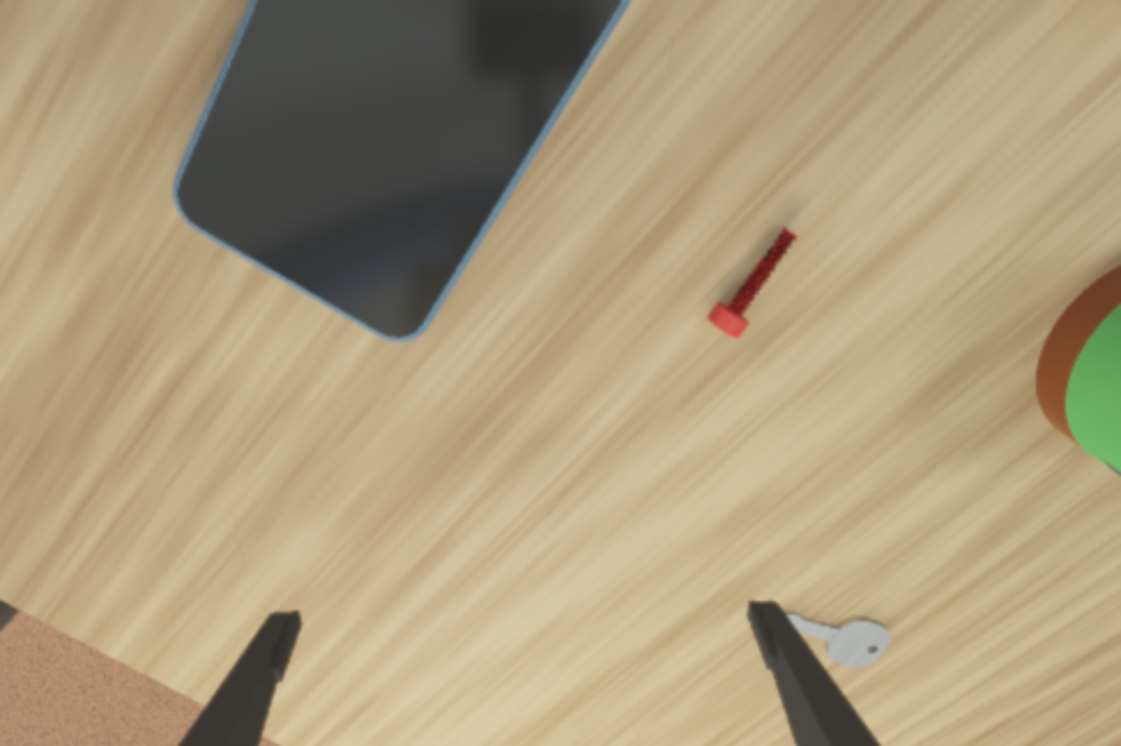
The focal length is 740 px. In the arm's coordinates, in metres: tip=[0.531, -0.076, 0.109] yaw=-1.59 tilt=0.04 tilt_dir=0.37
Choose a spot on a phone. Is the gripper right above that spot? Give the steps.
Phone: at (380, 141)
Going straight down, the gripper lands at: (528, 417)
Offset right in the image ≈ -0.037 m
Offset up in the image ≈ 0.083 m
Image right, in the arm's axes = (cos(yaw), sin(yaw)) = (cos(-1.59), sin(-1.59)) = (-0.019, -1.000)
Image up, in the arm's axes = (-sin(yaw), cos(yaw)) = (1.000, -0.019)
Move = offset right * image right + offset up * image up = -0.037 * (-0.019, -1.000) + 0.083 * (1.000, -0.019) = (0.084, 0.035) m
Goal = tip + move = (0.531, -0.076) + (0.084, 0.035) = (0.615, -0.041) m
Distance to move = sqrt(0.084^2 + 0.035^2) = 0.091 m
Lined up (within 0.02 m)? 0.091 >= 0.02, so no
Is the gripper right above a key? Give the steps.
Key: at (848, 638)
Going straight down, the gripper lands at: (528, 417)
Offset right in the image ≈ 0.118 m
Offset up in the image ≈ -0.092 m
Image right, in the arm's axes = (cos(yaw), sin(yaw)) = (cos(-1.59), sin(-1.59)) = (-0.019, -1.000)
Image up, in the arm's axes = (-sin(yaw), cos(yaw)) = (1.000, -0.019)
Move = offset right * image right + offset up * image up = 0.118 * (-0.019, -1.000) + (-0.092) * (1.000, -0.019) = (-0.094, -0.116) m
Goal = tip + move = (0.531, -0.076) + (-0.094, -0.116) = (0.437, -0.192) m
Distance to move = sqrt((-0.094)^2 + (-0.116)^2) = 0.149 m
Lined up (within 0.02 m)? 0.149 >= 0.02, so no
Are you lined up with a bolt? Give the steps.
Bolt: at (751, 288)
Going straight down, the gripper lands at: (528, 417)
Offset right in the image ≈ 0.064 m
Offset up in the image ≈ 0.043 m
Image right, in the arm's axes = (cos(yaw), sin(yaw)) = (cos(-1.59), sin(-1.59)) = (-0.019, -1.000)
Image up, in the arm's axes = (-sin(yaw), cos(yaw)) = (1.000, -0.019)
Move = offset right * image right + offset up * image up = 0.064 * (-0.019, -1.000) + 0.043 * (1.000, -0.019) = (0.042, -0.065) m
Goal = tip + move = (0.531, -0.076) + (0.042, -0.065) = (0.573, -0.141) m
Distance to move = sqrt(0.042^2 + (-0.065)^2) = 0.077 m
Lined up (within 0.02 m)? 0.077 >= 0.02, so no
